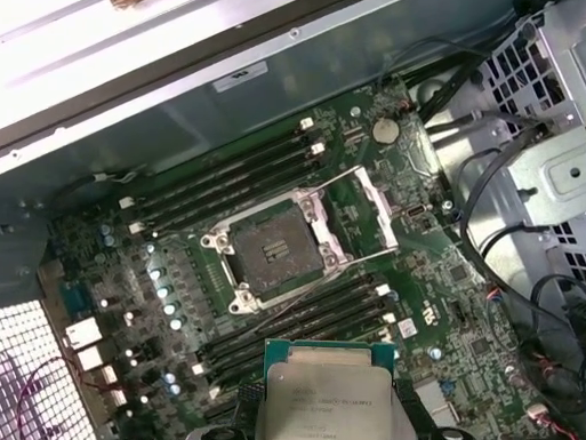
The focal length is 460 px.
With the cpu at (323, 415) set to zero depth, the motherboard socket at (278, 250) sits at 195 mm.
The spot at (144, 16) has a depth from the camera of 380 mm.
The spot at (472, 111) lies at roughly 360 mm from the camera.
